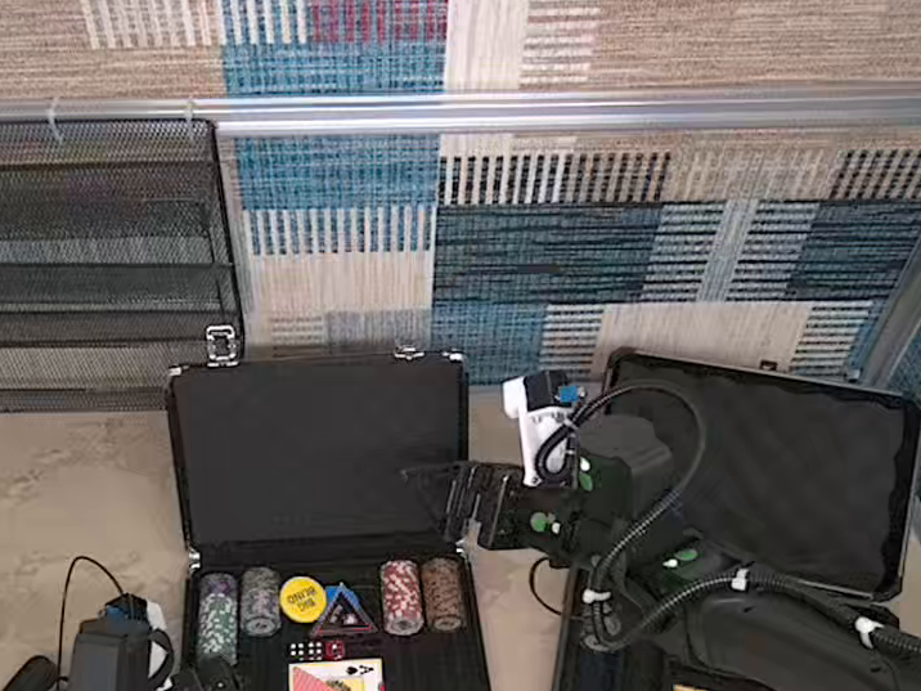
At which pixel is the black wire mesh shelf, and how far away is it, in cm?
(52, 256), 111.6 cm
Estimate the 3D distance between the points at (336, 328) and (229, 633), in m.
0.424
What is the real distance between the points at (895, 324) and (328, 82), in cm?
73.5
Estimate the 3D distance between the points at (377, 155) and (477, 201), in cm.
12.3
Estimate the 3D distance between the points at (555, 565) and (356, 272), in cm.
50.5
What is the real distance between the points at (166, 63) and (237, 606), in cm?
53.2
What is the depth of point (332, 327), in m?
1.193
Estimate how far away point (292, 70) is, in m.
0.944
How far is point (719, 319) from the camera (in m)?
1.204
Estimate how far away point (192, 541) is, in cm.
102.4
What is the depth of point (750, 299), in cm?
117.5
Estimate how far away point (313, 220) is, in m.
1.083
